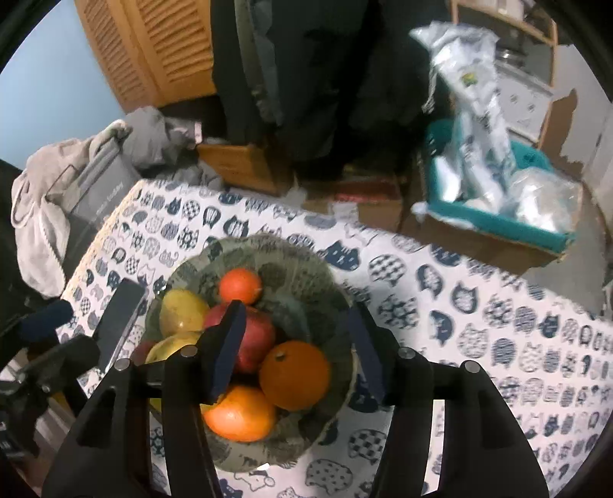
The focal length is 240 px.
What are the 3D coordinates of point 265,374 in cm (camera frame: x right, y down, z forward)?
(-2.5, 10.2, 17.0)

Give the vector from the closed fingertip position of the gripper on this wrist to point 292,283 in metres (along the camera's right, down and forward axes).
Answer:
(-0.006, 0.004, 0.138)

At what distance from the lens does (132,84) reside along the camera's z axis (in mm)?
591

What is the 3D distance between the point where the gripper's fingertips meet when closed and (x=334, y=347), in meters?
0.103

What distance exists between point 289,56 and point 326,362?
42.1cm

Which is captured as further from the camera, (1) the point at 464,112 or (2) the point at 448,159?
(2) the point at 448,159

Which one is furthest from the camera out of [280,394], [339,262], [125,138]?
[125,138]

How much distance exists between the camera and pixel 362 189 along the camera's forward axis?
2.134 feet

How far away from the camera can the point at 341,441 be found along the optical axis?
0.505 feet

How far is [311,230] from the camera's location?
0.284 m

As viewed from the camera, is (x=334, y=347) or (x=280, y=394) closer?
(x=280, y=394)

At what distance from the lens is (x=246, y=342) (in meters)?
0.181

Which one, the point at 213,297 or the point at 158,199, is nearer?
the point at 213,297

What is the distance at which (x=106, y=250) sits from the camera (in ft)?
1.203

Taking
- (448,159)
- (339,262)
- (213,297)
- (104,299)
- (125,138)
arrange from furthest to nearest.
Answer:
(125,138), (448,159), (104,299), (213,297), (339,262)

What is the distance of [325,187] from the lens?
711mm

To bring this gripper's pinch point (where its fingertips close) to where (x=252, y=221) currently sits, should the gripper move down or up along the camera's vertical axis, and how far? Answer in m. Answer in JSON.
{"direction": "up", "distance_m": 0.072}

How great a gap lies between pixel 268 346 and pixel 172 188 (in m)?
0.359

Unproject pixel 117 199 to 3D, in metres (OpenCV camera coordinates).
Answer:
(-0.439, -0.120, 0.452)

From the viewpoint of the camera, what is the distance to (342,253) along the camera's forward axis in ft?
0.851

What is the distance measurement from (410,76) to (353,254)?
13.38 inches

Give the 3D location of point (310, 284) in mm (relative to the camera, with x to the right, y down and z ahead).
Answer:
(16, 39, 253)

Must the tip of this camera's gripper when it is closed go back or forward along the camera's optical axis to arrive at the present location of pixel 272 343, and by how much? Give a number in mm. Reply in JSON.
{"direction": "forward", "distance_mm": 68}

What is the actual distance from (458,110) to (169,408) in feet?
1.531

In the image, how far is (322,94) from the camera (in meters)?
0.356

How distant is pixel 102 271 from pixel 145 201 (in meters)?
0.169

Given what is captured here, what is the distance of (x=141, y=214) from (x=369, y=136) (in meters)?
0.505
